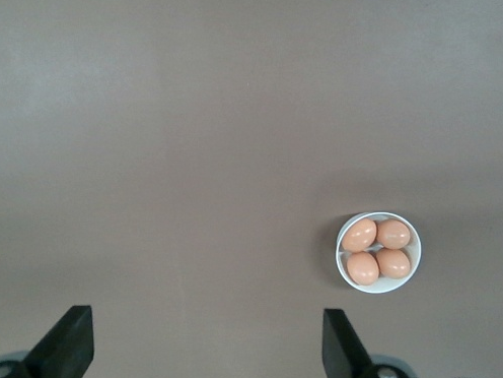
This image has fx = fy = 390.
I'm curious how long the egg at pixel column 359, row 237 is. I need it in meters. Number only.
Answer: 0.053
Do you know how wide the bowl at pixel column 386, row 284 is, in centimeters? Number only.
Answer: 11.5
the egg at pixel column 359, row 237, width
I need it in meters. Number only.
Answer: 0.037
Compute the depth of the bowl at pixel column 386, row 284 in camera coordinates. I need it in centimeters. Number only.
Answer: 56.1
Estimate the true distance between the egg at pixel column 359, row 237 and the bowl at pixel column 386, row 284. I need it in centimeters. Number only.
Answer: 8.6
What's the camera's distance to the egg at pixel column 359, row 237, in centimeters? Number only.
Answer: 54.2
